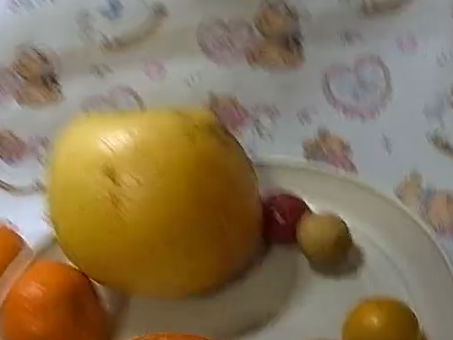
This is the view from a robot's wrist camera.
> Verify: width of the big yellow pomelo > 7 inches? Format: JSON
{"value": false}
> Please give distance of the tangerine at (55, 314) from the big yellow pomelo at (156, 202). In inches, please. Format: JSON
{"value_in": 2.3}
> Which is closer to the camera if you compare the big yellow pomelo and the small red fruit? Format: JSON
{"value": "big yellow pomelo"}
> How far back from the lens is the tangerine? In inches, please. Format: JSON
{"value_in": 7.7}
